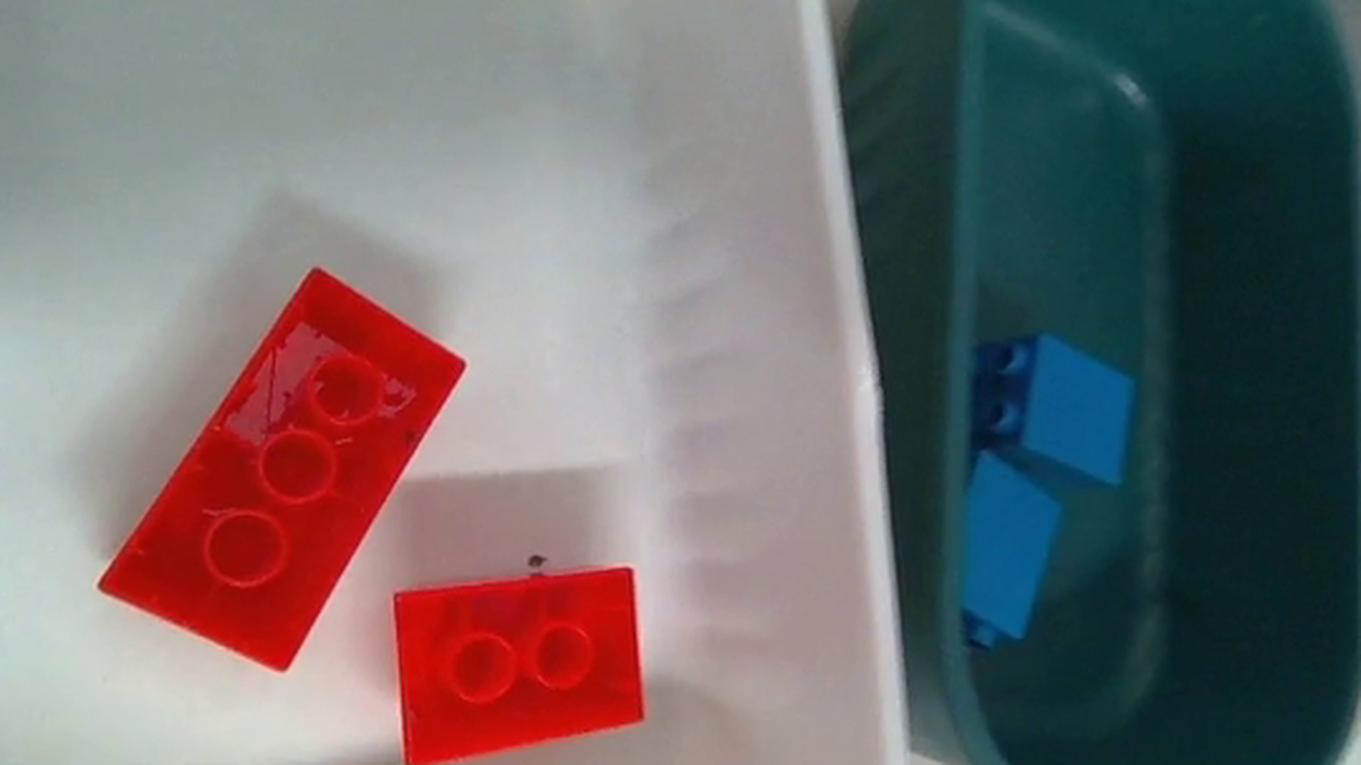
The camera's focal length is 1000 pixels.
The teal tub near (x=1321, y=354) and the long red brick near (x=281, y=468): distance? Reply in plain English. The direct distance between the teal tub near (x=1321, y=354) and the long red brick near (x=281, y=468) works out to 0.283 metres.
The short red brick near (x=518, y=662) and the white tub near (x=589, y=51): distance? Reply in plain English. The direct distance between the short red brick near (x=518, y=662) and the white tub near (x=589, y=51) works out to 0.140 metres.
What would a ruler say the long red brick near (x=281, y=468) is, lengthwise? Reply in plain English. The longest visible dimension of the long red brick near (x=281, y=468) is 0.064 metres.
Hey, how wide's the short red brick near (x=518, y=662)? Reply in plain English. The real width of the short red brick near (x=518, y=662) is roughly 0.032 metres.
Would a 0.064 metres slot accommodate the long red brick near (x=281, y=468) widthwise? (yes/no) yes
